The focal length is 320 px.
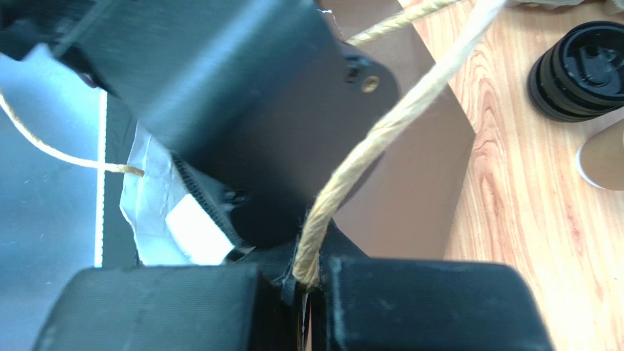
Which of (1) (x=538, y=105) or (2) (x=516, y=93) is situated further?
(2) (x=516, y=93)

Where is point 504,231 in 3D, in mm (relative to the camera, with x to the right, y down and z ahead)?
(226, 66, 359)

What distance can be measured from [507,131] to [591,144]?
0.255 ft

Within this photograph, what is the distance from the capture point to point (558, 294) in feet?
1.117

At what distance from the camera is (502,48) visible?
0.387m

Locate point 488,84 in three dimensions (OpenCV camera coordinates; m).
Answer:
(0.222, -0.111, 0.385)

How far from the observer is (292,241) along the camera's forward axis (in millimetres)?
98

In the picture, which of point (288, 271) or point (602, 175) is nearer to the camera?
point (288, 271)

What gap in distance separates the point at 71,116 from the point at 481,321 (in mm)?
611

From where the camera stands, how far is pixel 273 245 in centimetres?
9.4

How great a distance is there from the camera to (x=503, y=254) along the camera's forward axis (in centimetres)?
35.6

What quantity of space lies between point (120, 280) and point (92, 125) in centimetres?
55.0

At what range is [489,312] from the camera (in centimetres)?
3.1

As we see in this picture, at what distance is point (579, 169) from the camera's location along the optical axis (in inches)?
13.73

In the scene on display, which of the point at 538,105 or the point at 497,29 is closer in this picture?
the point at 538,105

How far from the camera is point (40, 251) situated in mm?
463

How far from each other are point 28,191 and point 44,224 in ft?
0.208
